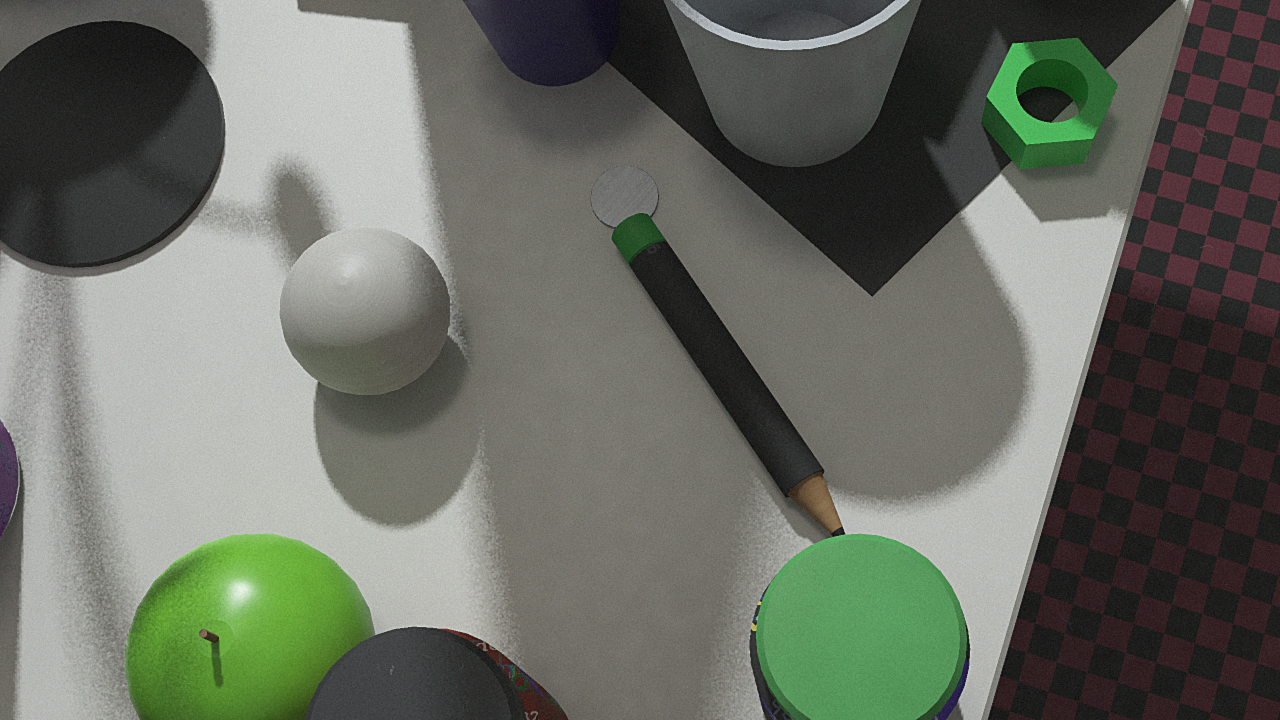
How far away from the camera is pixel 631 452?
0.568 metres

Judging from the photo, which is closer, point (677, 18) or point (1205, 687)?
point (677, 18)

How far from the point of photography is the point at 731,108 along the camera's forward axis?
1.814ft

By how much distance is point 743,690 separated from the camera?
53.9cm

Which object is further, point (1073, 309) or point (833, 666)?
point (1073, 309)

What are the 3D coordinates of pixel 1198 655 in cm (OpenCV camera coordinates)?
(37.9, 20.1, 113.6)

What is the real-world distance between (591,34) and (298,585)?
0.708 ft

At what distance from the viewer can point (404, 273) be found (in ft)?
1.780

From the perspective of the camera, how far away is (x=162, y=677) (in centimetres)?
49.1

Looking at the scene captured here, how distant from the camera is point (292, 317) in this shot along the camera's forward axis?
54.4cm

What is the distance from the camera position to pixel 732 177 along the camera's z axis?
0.596 m

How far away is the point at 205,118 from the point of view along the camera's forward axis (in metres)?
0.620

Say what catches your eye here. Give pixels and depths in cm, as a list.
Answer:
- nut [1061,74]: 58.3 cm
- jar [859,635]: 44.6 cm

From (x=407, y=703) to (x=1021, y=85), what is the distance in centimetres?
30.6

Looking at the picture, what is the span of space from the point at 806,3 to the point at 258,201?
0.212 meters

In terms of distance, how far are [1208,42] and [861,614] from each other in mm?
962

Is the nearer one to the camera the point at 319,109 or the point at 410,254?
the point at 410,254

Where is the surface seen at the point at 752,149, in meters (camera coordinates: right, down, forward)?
(0.039, -0.074, 0.587)
